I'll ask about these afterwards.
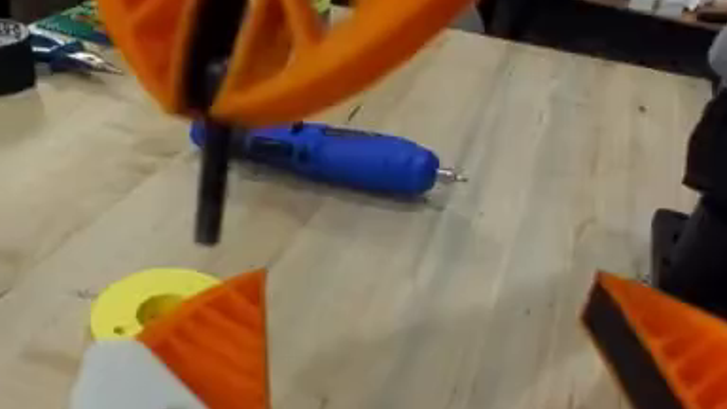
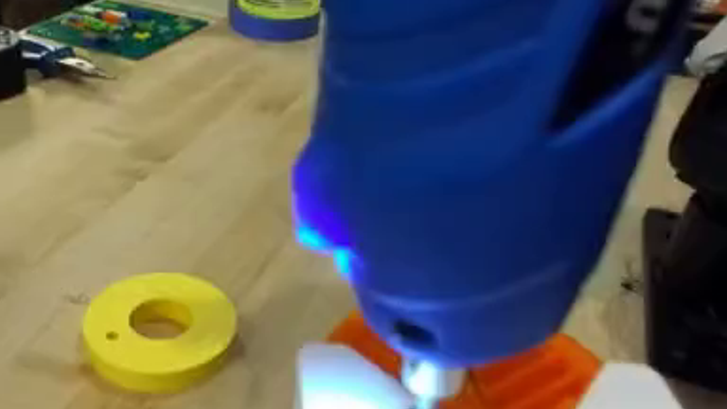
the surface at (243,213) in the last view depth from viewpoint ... 53 centimeters
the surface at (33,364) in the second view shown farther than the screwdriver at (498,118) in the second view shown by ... 26 centimeters
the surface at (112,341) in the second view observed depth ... 37 centimeters
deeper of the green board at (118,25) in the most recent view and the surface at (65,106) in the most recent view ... The green board at (118,25) in the most recent view
